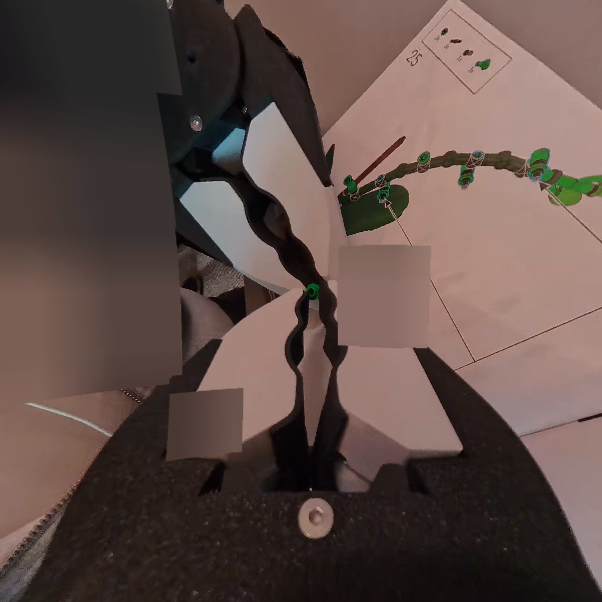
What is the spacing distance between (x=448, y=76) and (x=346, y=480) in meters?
0.202

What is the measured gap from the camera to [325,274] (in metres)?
0.145

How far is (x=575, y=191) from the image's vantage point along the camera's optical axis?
10.1cm

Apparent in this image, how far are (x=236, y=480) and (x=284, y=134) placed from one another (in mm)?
129

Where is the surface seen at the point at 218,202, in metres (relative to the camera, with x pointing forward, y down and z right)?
(0.147, -0.047, -0.039)

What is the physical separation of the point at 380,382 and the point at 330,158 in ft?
0.533

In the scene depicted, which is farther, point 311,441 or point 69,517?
point 311,441

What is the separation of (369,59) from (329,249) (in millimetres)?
138

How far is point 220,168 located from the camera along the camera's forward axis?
0.157 m

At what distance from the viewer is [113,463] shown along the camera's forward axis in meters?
0.062

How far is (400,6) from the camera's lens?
181 mm

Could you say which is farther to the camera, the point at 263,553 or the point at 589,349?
the point at 589,349

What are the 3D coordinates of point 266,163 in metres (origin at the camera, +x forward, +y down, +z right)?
(0.136, -0.061, -0.015)

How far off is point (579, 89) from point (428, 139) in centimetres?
5.7

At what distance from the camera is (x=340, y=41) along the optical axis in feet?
0.702

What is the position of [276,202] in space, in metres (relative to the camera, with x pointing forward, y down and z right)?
(0.140, -0.045, -0.010)

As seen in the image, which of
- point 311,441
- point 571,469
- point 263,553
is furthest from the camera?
point 311,441

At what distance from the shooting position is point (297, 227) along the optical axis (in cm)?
14.1

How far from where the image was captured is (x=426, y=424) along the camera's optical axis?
0.066 m

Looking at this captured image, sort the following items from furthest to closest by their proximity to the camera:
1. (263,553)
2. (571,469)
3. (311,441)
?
(311,441) → (571,469) → (263,553)

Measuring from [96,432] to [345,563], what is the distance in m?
0.210

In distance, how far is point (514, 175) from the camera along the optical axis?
117 millimetres

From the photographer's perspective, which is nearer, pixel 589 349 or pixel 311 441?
pixel 589 349
